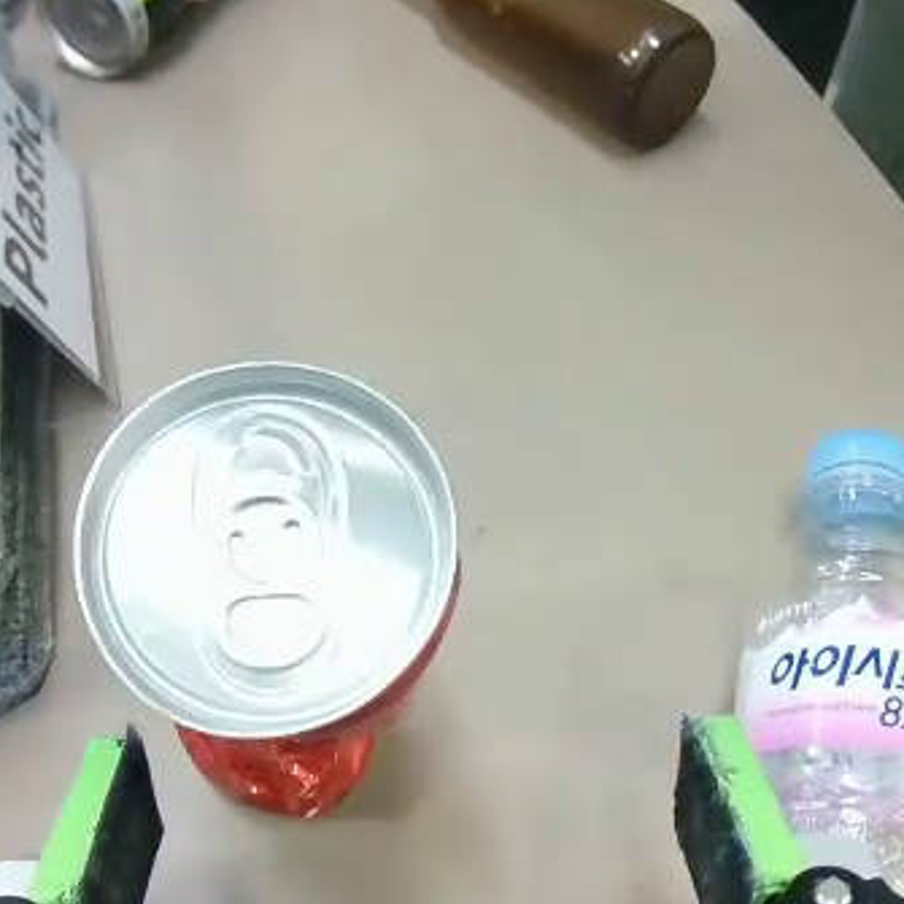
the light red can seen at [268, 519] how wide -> ~0.052 metres
